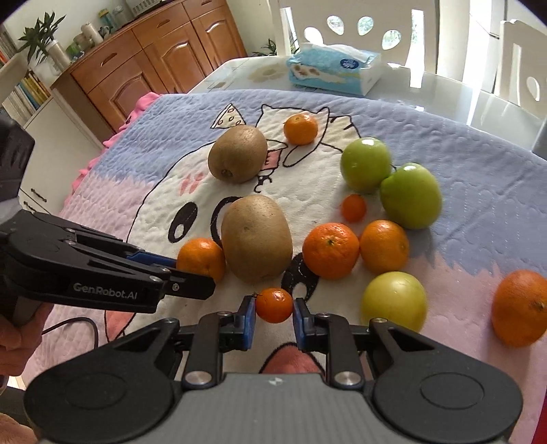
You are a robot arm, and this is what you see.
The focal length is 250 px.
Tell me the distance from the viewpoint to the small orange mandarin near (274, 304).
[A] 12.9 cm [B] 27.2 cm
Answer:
[A] 12.9 cm
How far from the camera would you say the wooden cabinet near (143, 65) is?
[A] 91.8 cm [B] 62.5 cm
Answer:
[A] 91.8 cm
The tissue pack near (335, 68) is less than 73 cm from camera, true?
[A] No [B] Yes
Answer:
[B] Yes
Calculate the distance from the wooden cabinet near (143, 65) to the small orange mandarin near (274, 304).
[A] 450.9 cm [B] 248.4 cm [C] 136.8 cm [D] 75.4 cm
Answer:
[C] 136.8 cm
